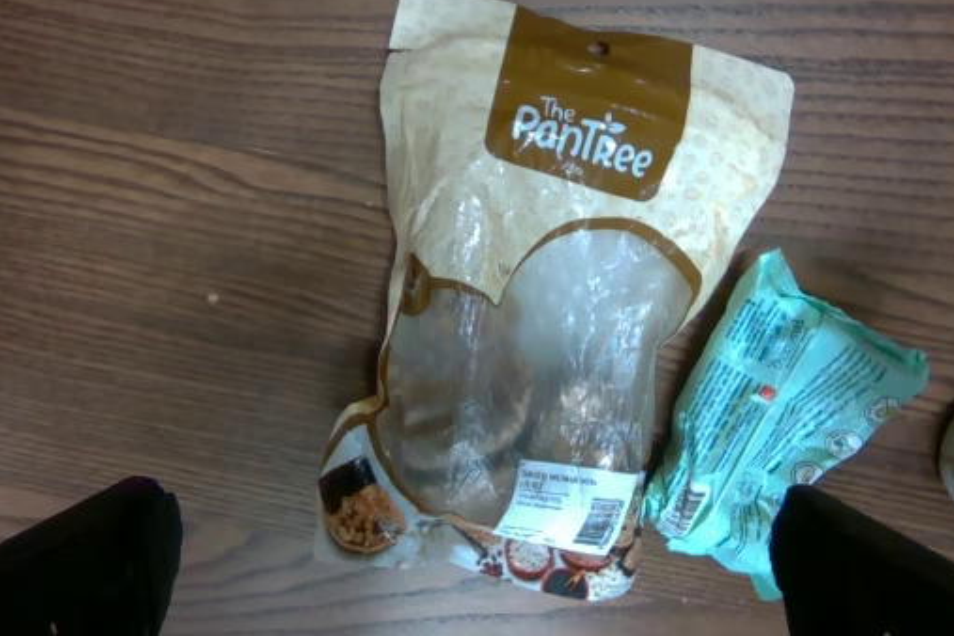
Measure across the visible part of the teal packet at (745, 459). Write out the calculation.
True size ≈ 11.5 cm
Endpoints: (682, 552), (844, 314)
Apparent size = √((844 - 682)² + (552 - 314)²) = 288 px
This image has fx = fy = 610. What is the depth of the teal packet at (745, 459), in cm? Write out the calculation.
Depth = focal length × true size / apparent size = 610 × 11.5 / 288 = 24.4 cm
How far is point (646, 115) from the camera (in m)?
0.218
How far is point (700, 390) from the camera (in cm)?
23.5
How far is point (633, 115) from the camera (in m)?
0.218
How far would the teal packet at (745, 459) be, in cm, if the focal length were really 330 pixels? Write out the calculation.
Depth = focal length × true size / apparent size = 330 × 11.5 / 288 = 13.2 cm
